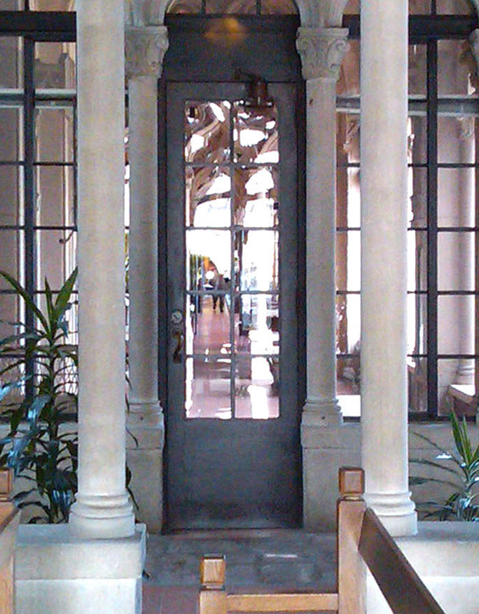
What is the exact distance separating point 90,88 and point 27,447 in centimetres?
135

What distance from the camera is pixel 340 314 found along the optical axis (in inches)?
324

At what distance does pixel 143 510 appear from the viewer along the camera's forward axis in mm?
6361

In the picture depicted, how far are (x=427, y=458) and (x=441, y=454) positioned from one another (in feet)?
0.28

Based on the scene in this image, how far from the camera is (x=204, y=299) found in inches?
259

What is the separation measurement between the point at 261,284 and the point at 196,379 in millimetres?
639

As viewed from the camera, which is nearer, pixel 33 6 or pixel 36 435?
pixel 36 435

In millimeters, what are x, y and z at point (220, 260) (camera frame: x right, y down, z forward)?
(-108, -262, 6594)

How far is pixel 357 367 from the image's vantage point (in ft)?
28.1

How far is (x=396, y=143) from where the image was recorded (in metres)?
3.87

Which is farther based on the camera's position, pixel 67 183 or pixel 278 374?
pixel 67 183

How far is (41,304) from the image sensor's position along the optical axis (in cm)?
844

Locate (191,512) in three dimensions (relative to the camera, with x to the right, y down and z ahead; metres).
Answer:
(-0.26, 1.12, 6.58)

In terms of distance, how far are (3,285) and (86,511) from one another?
571cm

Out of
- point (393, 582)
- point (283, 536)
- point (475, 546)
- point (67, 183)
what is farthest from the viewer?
point (67, 183)

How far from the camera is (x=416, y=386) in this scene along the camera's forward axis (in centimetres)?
745

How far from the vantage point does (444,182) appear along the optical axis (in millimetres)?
8836

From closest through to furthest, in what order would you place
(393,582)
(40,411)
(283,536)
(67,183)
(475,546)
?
(393,582) → (475,546) → (40,411) → (283,536) → (67,183)

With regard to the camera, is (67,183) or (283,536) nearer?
(283,536)

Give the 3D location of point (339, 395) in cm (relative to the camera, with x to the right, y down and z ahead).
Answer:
(69, 61, 821)

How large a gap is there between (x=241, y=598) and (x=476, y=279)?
431cm

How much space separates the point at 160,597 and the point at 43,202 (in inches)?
167

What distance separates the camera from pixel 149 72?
631cm
